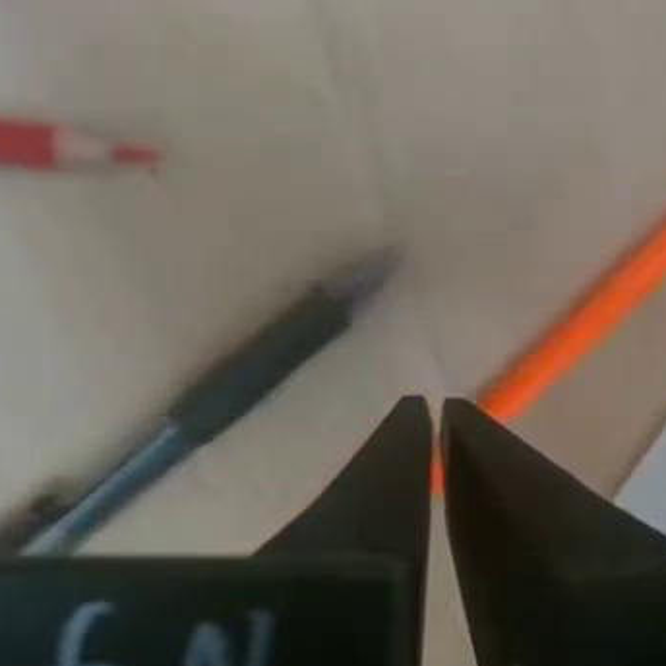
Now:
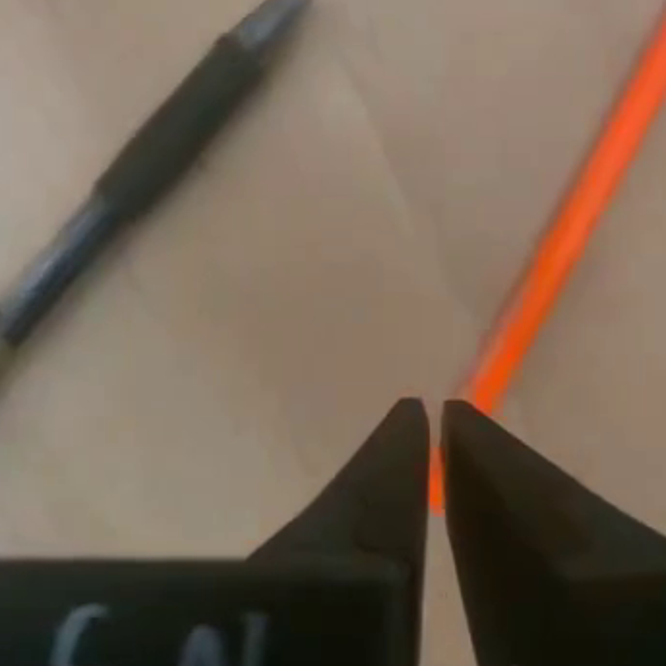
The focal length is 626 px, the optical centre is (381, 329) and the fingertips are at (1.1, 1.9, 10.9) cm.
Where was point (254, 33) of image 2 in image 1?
[346, 285]
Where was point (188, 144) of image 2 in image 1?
[264, 381]
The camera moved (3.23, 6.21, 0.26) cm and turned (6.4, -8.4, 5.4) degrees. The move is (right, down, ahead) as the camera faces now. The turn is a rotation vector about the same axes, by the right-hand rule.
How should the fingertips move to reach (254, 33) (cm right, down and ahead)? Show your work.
In image 1: (346, 285)
Lens distortion: small
Corrected for the turn = (346, 285) rotated by (-6.4, 8.4, -5.4) degrees = (437, 354)
Shift in y = 354 - 33 = 321 px
Pixels from centre = 354 - 329 = 25 px
Depth = (focal length * move down - pixels from centre * move ahead) / shift = (626 * 6.21 - 25 * 0.26) / 321 = (3887.46 - 6.5) / 321 = 3880.96 / 321 = 12.1 cm
Right of the camera = (x - centre x) * depth / focal length = (254 - 381) * 12.1 / 626 = -2.5 cm
Down from the camera = (y - centre y) * depth / focal length = (33 - 329) * 12.1 / 626 = -5.7 cm
Offset = (right, down, depth) - fingertips = (-2.5, -5.7, 12.1) - (1.1, 1.9, 10.9) = (-3.6, -7.6, 1.2) cm
Would the fingertips close on that exact spot? no
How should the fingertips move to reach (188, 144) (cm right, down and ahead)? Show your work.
In image 1: (264, 381)
Lens distortion: small
Corrected for the turn = (264, 381) rotated by (-6.4, 8.4, -5.4) degrees = (365, 458)
Shift in y = 458 - 144 = 314 px
Pixels from centre = 458 - 329 = 129 px
Depth = (focal length * move down - pixels from centre * move ahead) / shift = (626 * 6.21 - 129 * 0.26) / 314 = (3887.46 - 33.54) / 314 = 3853.92 / 314 = 12.3 cm
Right of the camera = (x - centre x) * depth / focal length = (188 - 381) * 12.3 / 626 = -3.8 cm
Down from the camera = (y - centre y) * depth / focal length = (144 - 329) * 12.3 / 626 = -3.6 cm
Offset = (right, down, depth) - fingertips = (-3.8, -3.6, 12.3) - (1.1, 1.9, 10.9) = (-4.9, -5.5, 1.4) cm
Would the fingertips close on that exact spot? no
